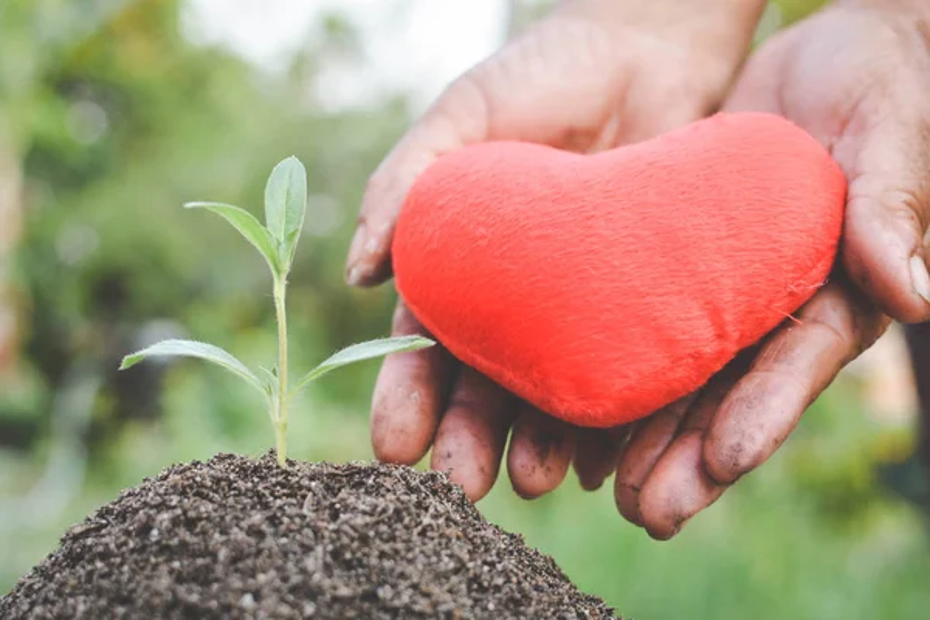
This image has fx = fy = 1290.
Input: Would you say the green sprout is wider than 200 millimetres?
Output: no
Input: longest dimension the green leaf near 194,354
Measure in millimetres.
Output: 37
Input: How long is the plush heart in reality in millimetres?
Output: 146
Input: Estimate the actual length of the plant stem. Measure in millimetres.
Output: 52
